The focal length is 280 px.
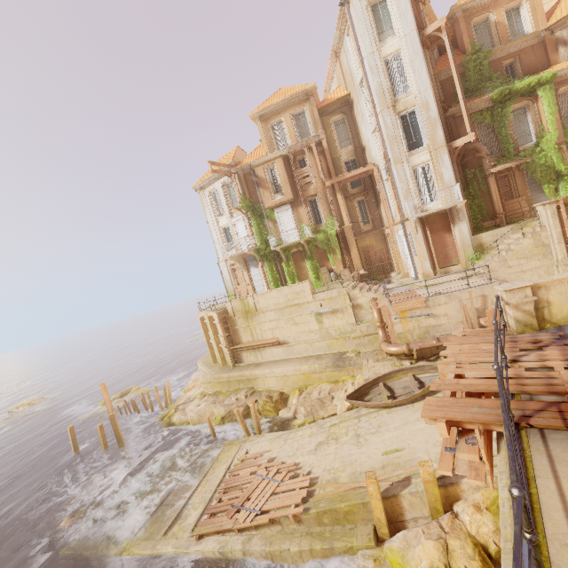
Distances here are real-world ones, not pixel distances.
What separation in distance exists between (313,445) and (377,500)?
527 centimetres

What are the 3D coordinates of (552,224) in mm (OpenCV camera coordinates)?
(14948, -3335, 15812)

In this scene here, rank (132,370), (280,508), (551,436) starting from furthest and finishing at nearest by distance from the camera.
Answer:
(132,370) > (280,508) > (551,436)

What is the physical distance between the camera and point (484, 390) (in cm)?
501

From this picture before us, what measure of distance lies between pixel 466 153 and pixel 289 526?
81.3ft

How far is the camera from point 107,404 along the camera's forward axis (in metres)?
23.3

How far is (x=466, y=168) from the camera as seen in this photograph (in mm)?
20844

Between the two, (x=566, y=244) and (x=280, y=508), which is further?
(x=566, y=244)

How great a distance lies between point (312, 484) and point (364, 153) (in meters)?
24.9

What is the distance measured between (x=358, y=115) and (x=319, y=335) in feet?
62.5

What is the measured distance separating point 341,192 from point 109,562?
27271 mm

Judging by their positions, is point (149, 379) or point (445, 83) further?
point (149, 379)

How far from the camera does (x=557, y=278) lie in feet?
21.8

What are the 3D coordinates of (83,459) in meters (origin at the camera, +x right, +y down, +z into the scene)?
(-17.21, 15.07, 24.42)

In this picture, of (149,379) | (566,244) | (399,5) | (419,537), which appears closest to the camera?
(419,537)

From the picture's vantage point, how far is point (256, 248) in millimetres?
27281

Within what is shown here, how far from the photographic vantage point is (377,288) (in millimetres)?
20969

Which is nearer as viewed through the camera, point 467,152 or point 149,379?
point 467,152

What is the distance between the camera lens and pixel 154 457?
19.8 meters

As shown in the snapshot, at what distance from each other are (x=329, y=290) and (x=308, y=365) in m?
5.57

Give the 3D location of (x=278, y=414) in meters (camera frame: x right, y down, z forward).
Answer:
(-0.41, 9.26, 20.23)

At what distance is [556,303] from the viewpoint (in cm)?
673

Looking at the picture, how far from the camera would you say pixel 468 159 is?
19.9 m
